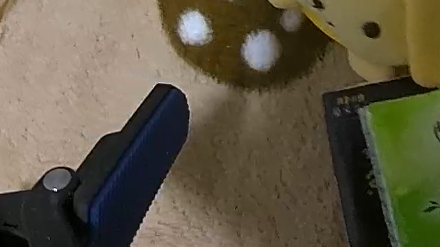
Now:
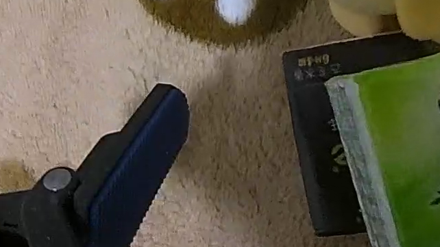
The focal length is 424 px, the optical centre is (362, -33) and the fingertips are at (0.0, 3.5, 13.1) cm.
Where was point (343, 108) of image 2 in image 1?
[366, 140]
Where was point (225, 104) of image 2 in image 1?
[249, 141]
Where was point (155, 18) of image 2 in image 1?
[186, 62]
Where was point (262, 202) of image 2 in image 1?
[279, 228]
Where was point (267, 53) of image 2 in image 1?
[289, 97]
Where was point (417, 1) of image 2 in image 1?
[426, 54]
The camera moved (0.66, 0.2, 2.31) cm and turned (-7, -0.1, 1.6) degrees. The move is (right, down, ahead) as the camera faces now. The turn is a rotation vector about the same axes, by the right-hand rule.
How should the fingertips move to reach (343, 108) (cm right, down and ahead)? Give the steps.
Same point in image 1: (366, 140)
Lens distortion: noticeable, but triangulation still works here
Corrected for the turn = (366, 140) rotated by (7, 0.1, -1.6) degrees = (370, 82)
Shift in x = 370 - 343 = 27 px
Pixels from centre = 370 - 362 = 8 px
Depth = (focal length * move right - pixels from centre * move ahead) / shift = (424 * 0.66 - 8 * 2.31) / 27 = (279.84 - 18.48) / 27 = 261.36 / 27 = 9.7 cm
Right of the camera: about -0.5 cm
Down from the camera: about 3.4 cm
From the fingertips = (right, down, depth) - fingertips = (-0.5, 3.4, 9.7) - (0.0, 3.5, 13.1) = (-0.5, -0.1, -3.4) cm
Would the fingertips close on that exact spot? maybe
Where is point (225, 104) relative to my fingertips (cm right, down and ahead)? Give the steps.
Same point in image 1: (249, 141)
Lens distortion: noticeable, but triangulation still works here
Corrected for the turn = (249, 141) rotated by (7, 0.1, -1.6) degrees = (258, 86)
Shift in x = 258 - 225 = 33 px
Pixels from centre = 258 - 362 = -104 px
Depth = (focal length * move right - pixels from centre * move ahead) / shift = (424 * 0.66 - (-104) * 2.31) / 33 = (279.84 - (-240.24)) / 33 = 520.08 / 33 = 15.8 cm
Right of the camera: about -5.5 cm
Down from the camera: about 5.5 cm
From the fingertips = (right, down, depth) - fingertips = (-5.5, 5.5, 15.8) - (0.0, 3.5, 13.1) = (-5.5, 2.0, 2.7) cm
Would the fingertips close on that exact spot? no
